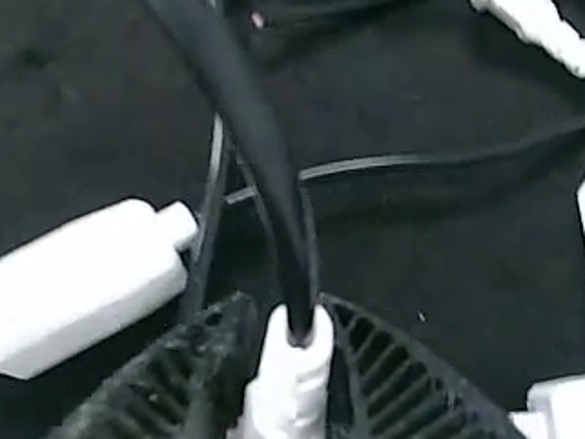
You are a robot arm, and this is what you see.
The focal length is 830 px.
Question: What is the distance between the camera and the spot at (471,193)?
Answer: Depth: 22.3 centimetres.

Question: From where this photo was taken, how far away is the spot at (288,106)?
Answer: 22.7 centimetres or so.

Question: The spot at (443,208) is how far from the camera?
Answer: I'd estimate 22.2 centimetres.

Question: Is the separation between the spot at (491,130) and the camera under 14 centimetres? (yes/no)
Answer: no

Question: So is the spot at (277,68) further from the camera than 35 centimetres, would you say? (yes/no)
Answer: no

